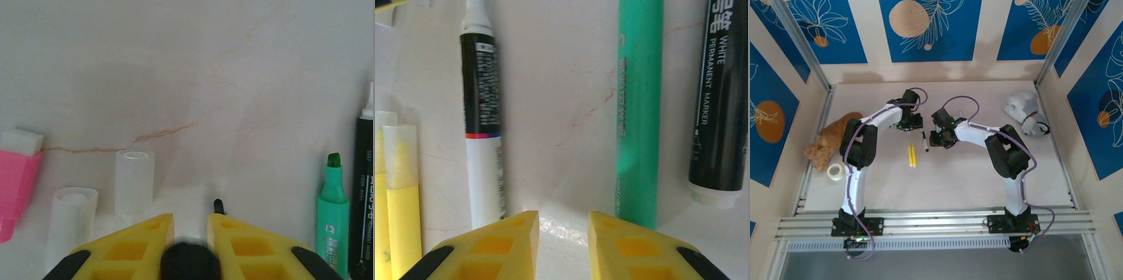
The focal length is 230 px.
distance camera to the black-and-white marker at <483, 117>: 4.0 in
depth of the green highlighter at <638, 111>: 3.1 in
camera proximity the point at <604, 67> vs the black permanent marker at <719, 99>: the black permanent marker at <719, 99>
the green highlighter at <638, 111> → the black permanent marker at <719, 99> length: 0.9 in
